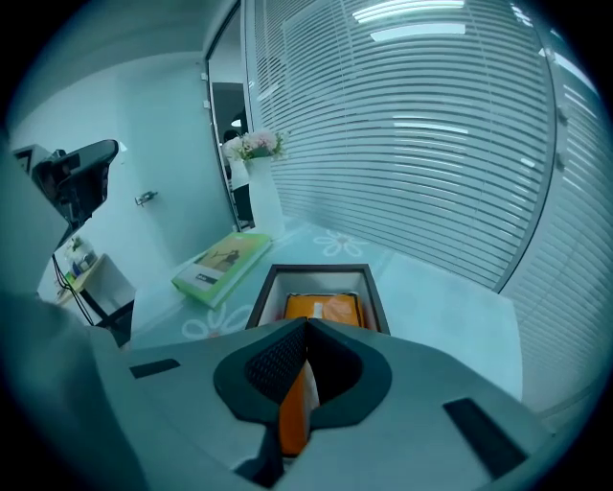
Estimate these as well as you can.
Camera-to-white-walled container range in cm?

16.0 cm.

Does this frame include the green book? True or false?

True.

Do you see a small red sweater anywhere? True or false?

False.

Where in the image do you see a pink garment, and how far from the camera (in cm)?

Not visible.

Hey, which is nearer the camera, the spot at pixel column 245, row 255 or the spot at pixel column 179, row 257?

The spot at pixel column 245, row 255.

Of the spot at pixel column 424, row 169 and the spot at pixel column 285, row 235, which has the smaller depth?

The spot at pixel column 424, row 169.

